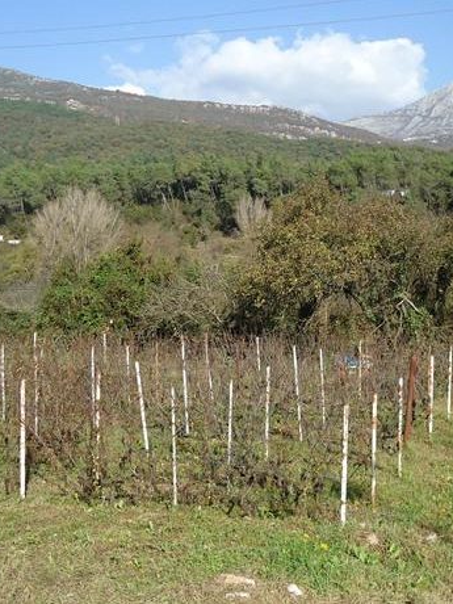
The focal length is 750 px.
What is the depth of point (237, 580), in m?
5.21
